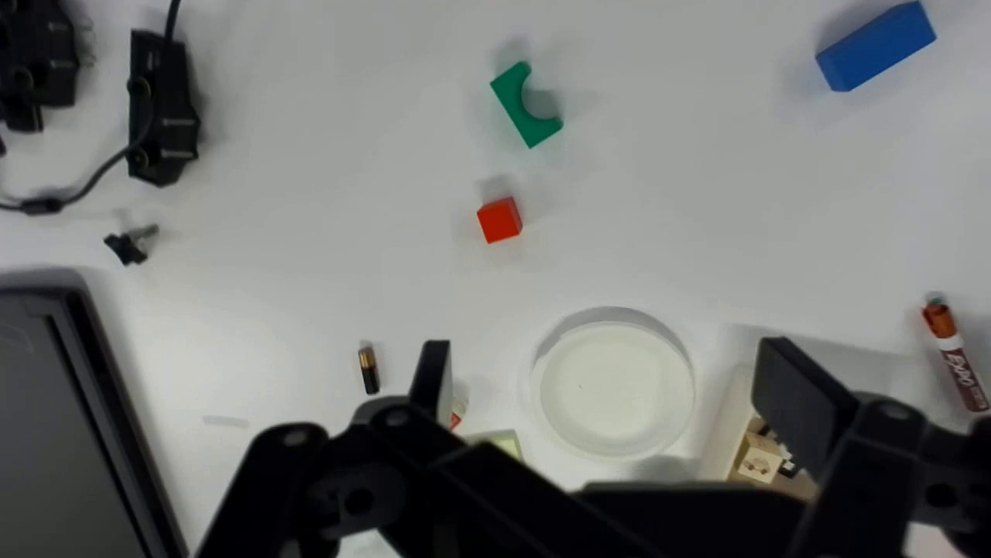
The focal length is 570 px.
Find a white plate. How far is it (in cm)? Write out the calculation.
Position in the image: (615, 387)
Edges: (531, 390), (694, 390)
Span in the image = 694 - 531 = 163 px
Physical span: about 15.0 cm
Depth = focal length * physical span / span in the image = 570 * 15.0 / 163 = 52.5 cm
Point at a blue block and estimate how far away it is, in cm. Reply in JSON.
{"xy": [876, 46], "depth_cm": 38.6}
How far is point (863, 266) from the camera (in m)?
0.46
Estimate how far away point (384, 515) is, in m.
0.12
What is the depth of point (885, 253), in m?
0.45
